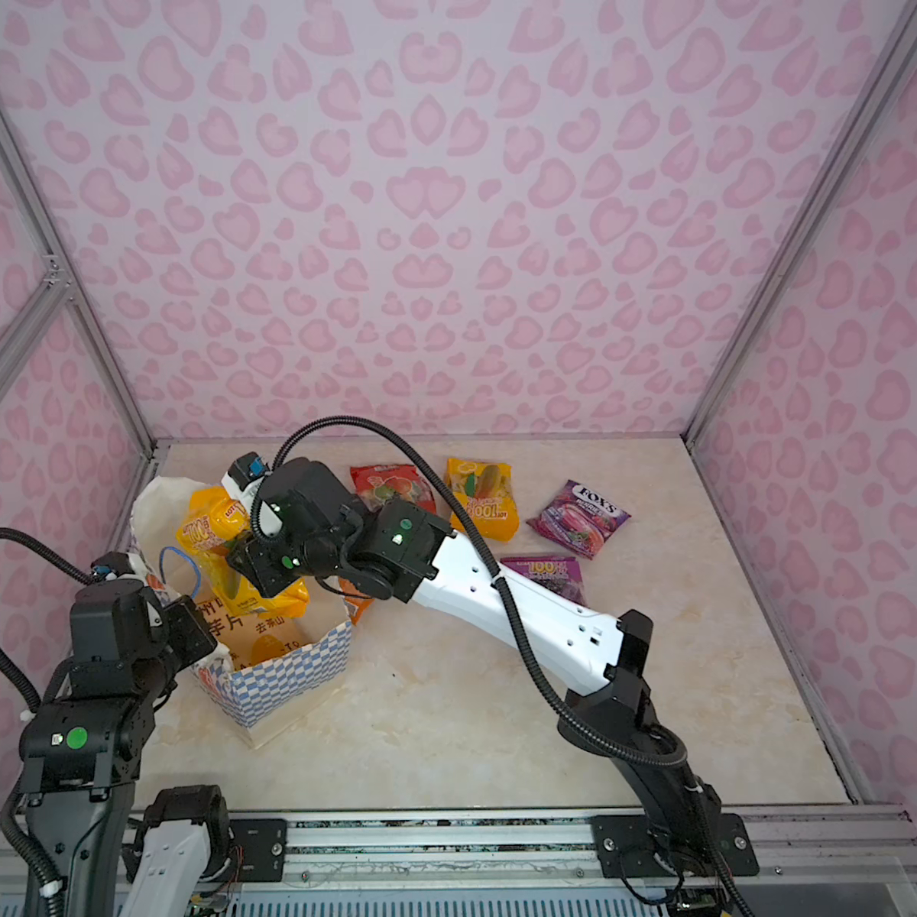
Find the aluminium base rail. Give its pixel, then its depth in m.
(525, 859), 0.745 m
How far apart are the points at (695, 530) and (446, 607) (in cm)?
77.7
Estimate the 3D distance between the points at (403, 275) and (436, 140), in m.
0.212
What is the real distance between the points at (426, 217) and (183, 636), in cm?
72.4
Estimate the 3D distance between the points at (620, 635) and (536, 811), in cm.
42.8
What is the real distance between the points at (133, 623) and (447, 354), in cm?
78.6
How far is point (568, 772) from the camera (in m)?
0.813
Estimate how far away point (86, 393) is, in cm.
104.5
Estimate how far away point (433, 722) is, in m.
0.856
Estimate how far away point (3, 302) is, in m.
0.825
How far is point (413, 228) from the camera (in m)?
0.930
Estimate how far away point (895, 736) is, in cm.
79.7
